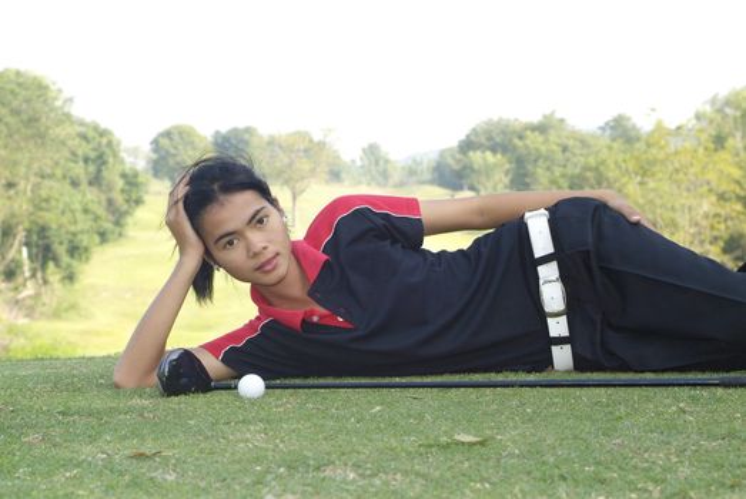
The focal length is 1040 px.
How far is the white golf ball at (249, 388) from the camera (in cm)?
355.5
